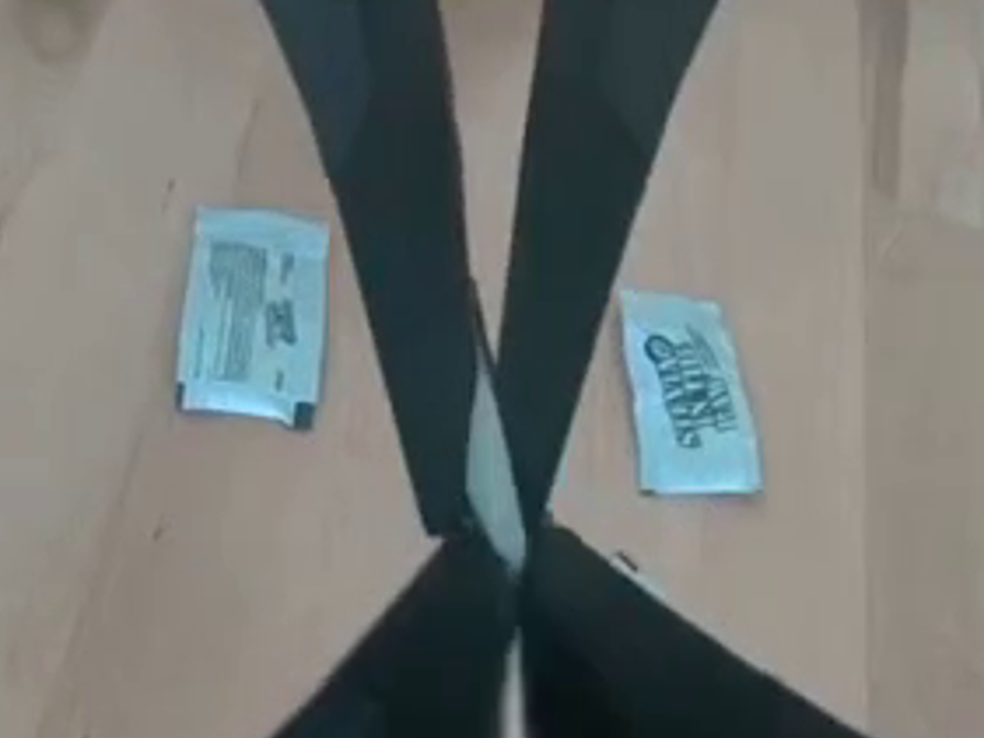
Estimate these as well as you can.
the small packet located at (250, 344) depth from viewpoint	283 mm
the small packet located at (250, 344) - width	35 mm
